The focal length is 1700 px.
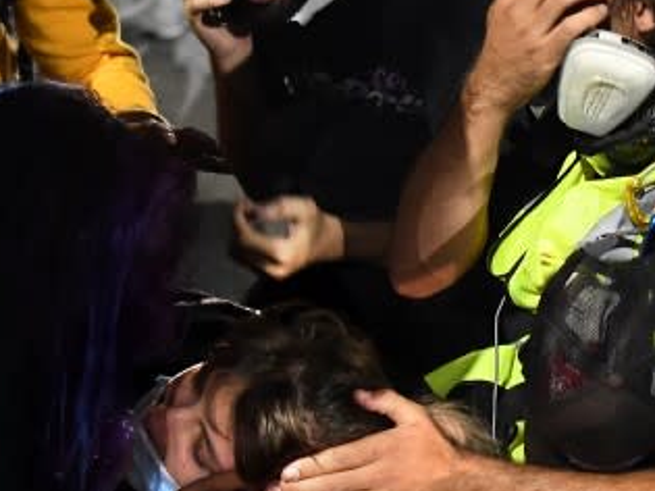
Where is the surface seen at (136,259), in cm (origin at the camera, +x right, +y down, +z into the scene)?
(-22, 2, 201)

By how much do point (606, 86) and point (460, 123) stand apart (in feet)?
0.99

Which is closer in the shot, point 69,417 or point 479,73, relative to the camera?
point 69,417

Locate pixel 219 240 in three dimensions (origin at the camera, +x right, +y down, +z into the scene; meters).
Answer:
(-0.23, -0.01, 3.58)

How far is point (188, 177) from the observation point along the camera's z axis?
2.21 meters

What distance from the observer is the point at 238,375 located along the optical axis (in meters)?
2.17

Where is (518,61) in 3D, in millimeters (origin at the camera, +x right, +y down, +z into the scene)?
(253, -243, 2242)

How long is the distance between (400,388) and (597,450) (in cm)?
51

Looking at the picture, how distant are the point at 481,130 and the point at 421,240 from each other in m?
0.20

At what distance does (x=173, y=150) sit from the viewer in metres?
2.31

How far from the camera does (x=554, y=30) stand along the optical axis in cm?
219

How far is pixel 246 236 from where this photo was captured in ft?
7.97

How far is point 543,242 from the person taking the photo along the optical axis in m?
2.30

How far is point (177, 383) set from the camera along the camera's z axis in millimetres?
2186

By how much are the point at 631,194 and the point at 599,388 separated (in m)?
0.28

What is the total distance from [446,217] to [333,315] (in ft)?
0.72

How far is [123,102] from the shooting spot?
2935 mm

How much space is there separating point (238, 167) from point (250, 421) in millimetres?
836

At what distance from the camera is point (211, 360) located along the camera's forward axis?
221 centimetres
